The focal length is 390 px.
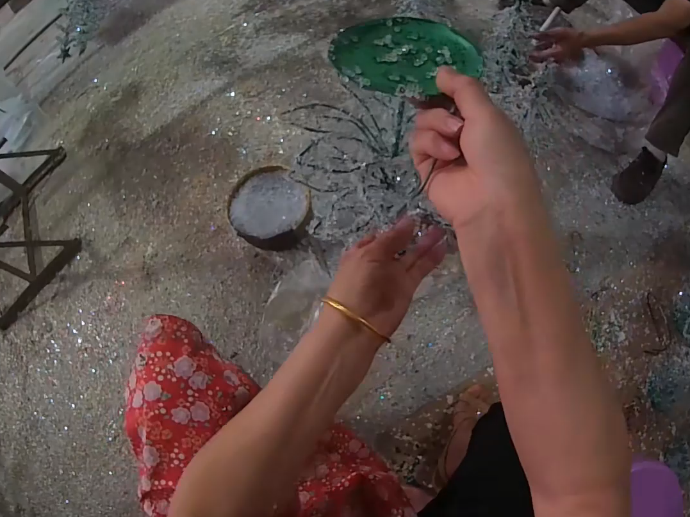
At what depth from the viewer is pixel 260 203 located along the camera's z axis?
2.650 ft

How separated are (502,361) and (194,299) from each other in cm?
75.8

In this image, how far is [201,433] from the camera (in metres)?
0.329

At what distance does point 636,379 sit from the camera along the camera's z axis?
670 millimetres

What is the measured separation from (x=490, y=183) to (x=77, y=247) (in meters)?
1.093

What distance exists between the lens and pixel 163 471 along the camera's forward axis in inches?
12.20

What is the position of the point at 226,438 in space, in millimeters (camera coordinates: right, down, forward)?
(-95, 136, 272)

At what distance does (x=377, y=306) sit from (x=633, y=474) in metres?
0.506

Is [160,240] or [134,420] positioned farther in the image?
[160,240]

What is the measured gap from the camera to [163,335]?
357 millimetres

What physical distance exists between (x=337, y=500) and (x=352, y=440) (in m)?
0.197

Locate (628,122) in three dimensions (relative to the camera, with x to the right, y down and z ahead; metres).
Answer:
(0.839, -0.453, 0.921)

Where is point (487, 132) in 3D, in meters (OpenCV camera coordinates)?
(0.077, -0.072, 0.201)

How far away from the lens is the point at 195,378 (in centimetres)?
34.9

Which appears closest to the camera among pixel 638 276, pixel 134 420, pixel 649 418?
pixel 134 420

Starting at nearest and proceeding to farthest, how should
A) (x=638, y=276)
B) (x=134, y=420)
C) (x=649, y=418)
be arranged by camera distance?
(x=134, y=420) < (x=649, y=418) < (x=638, y=276)

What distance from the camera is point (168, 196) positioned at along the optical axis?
0.944 m

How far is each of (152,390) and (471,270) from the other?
30.6 cm

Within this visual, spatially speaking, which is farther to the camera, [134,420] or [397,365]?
[397,365]

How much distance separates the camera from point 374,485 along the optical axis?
1.202ft

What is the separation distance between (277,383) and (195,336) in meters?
0.143

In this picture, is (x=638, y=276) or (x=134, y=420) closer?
(x=134, y=420)

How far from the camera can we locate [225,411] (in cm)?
35.4
